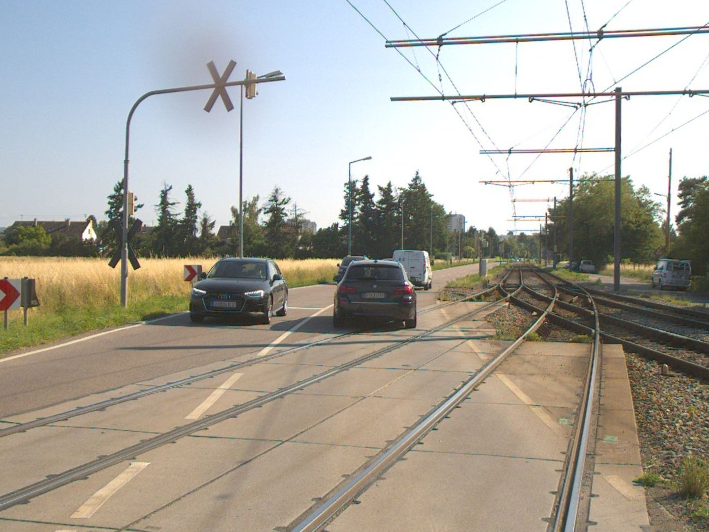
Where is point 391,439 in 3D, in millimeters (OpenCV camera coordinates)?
(316, 1401, 7520)

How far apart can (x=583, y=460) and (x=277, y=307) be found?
1483cm

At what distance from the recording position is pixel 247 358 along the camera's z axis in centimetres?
1354

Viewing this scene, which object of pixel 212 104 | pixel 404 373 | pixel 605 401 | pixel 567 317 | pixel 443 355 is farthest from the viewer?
pixel 567 317

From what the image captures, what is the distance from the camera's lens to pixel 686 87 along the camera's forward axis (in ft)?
77.1

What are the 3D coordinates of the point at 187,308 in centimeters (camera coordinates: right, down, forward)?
(-461, 111, 2456)

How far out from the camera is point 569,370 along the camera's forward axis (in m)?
12.2

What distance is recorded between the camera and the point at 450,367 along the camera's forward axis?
12533mm

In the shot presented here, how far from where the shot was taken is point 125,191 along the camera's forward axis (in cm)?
2221

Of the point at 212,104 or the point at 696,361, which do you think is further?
the point at 212,104

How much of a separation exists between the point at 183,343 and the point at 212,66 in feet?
28.9

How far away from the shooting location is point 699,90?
2343cm

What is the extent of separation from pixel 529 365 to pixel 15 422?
723cm

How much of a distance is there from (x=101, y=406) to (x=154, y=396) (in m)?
0.75

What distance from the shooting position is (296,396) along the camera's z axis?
9962mm

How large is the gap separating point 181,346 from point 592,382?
22.7 ft

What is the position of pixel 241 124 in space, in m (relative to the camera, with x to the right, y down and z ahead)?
(-4.64, -5.59, 36.60)

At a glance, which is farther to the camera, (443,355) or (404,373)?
(443,355)

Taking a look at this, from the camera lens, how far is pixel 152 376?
1138cm

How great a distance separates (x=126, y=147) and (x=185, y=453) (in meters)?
16.4

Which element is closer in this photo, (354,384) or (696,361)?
(354,384)

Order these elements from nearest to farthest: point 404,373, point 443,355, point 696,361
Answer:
point 404,373, point 443,355, point 696,361

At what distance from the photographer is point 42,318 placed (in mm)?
18291
